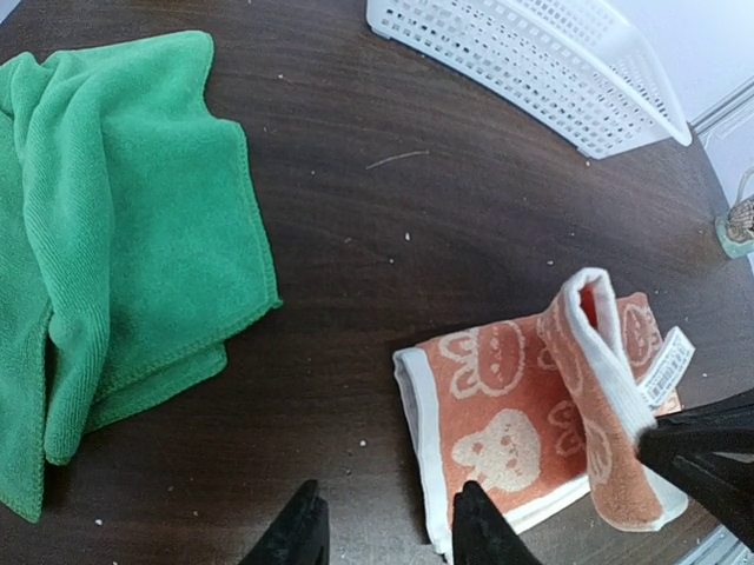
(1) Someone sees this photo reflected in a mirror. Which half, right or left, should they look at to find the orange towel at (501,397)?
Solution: Left
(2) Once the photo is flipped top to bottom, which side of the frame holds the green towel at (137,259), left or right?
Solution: Left
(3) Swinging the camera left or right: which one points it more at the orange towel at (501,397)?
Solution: Right
